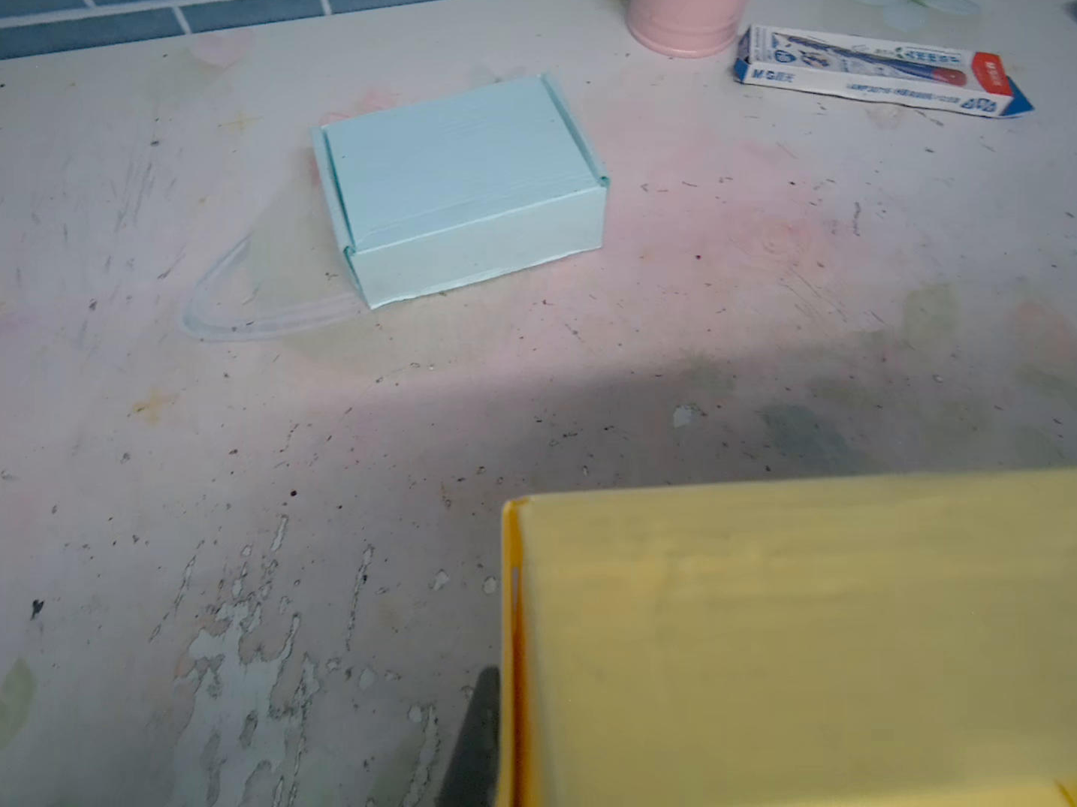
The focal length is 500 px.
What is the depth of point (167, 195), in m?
0.350
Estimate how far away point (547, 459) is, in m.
0.263
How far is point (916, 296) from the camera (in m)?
0.306
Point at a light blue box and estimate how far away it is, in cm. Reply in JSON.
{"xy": [467, 182], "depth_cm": 29.2}
